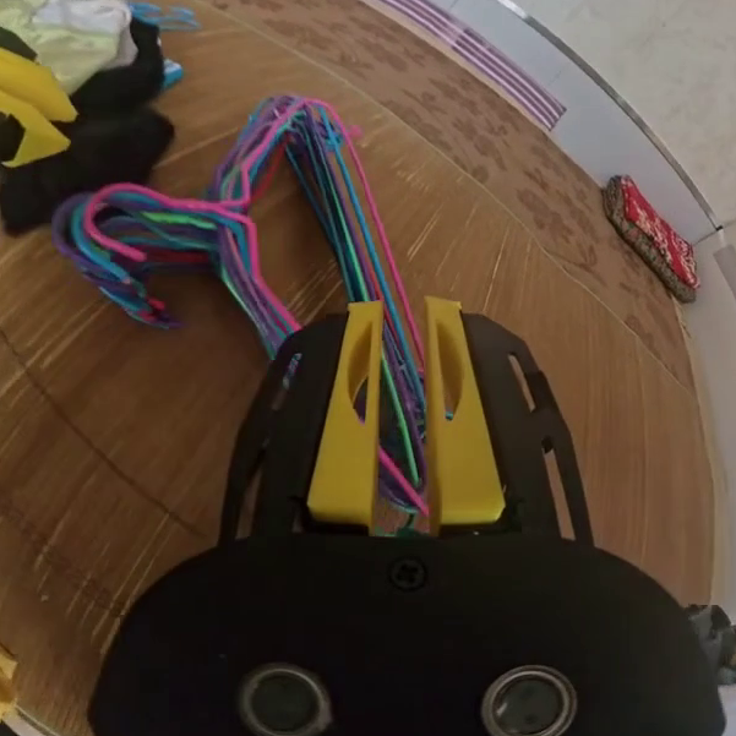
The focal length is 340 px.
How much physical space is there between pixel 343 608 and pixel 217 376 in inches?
11.32

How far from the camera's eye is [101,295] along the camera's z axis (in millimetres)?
270

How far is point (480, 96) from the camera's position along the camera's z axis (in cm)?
99.2

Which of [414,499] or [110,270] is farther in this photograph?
[414,499]

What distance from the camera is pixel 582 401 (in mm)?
527

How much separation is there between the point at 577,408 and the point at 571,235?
1.866 ft

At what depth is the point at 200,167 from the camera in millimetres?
363

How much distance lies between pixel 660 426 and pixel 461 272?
0.65 m

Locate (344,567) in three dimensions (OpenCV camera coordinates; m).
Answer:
(-0.004, 0.033, 0.052)

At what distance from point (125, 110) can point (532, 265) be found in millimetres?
740

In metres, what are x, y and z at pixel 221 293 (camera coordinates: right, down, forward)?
(-0.150, -0.071, 0.327)

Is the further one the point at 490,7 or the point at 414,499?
the point at 490,7

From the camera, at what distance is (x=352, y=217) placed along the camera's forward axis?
328 millimetres

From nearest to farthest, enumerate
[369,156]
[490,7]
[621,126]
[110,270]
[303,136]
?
[110,270], [303,136], [369,156], [490,7], [621,126]

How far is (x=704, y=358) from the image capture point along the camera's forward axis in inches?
38.34

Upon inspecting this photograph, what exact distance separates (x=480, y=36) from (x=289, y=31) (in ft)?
3.22

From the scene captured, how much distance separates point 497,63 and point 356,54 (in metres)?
0.84

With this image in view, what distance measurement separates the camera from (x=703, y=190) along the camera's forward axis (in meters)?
1.02

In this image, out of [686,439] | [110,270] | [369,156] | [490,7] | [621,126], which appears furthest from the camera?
[621,126]

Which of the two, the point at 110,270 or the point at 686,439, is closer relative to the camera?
the point at 110,270

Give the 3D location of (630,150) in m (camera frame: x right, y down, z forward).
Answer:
(1.223, -0.982, 1.082)

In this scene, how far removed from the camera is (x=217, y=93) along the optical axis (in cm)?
42.1

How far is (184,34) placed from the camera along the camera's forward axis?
1.435 feet
